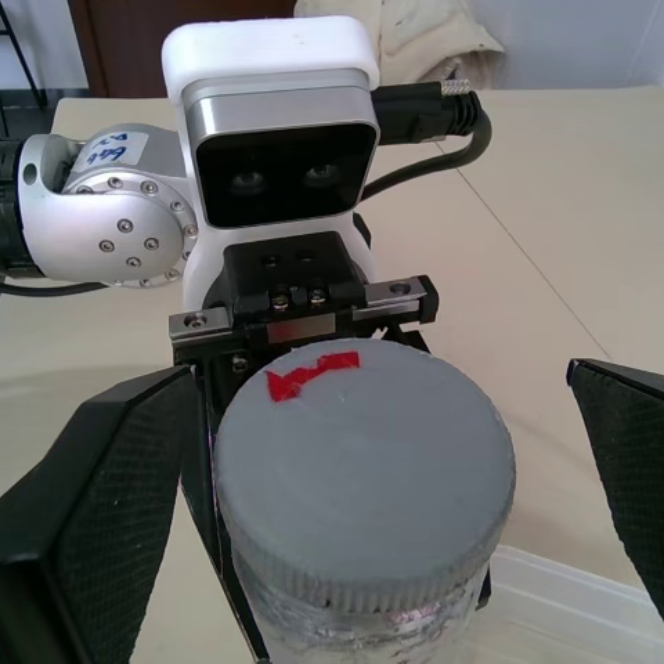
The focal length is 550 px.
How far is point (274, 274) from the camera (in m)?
0.148
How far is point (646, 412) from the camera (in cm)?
7.9
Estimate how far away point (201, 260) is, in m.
0.167
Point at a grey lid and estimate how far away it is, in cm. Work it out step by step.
Location: (367, 484)
Opposite edges: (217, 475), (513, 475)
Size in pixels = 513 − 217 = 296 px
Physical size ≈ 4.4 cm
Depth = focal length × physical size / size in pixels = 550 × 4.4 / 296 = 8.2 cm
